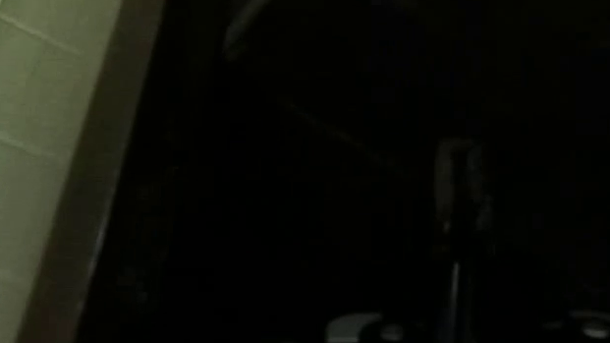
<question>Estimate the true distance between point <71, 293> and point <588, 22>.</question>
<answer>14.0 cm.</answer>
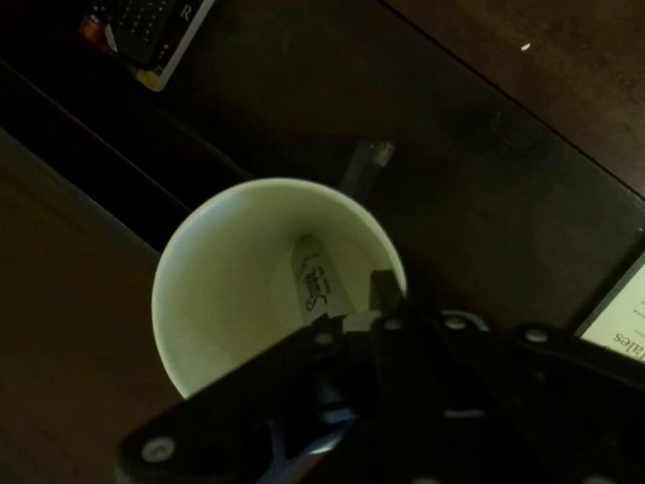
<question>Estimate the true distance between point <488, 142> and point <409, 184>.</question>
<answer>8.8 cm.</answer>
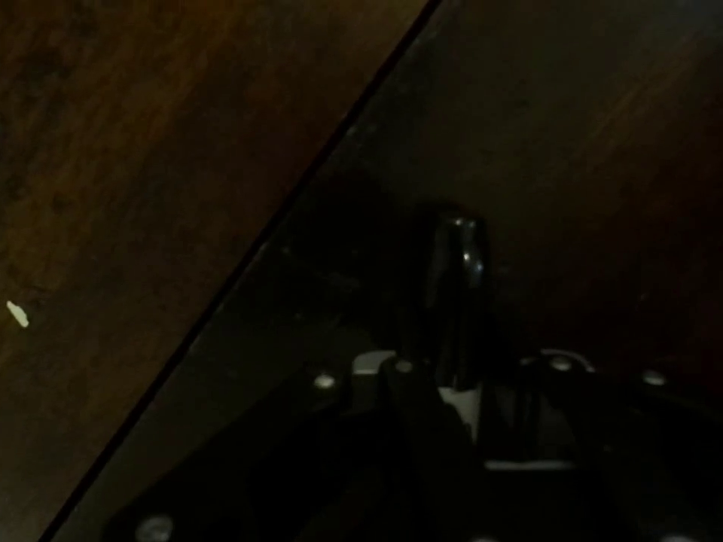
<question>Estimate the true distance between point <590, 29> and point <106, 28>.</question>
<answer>13.5 cm.</answer>
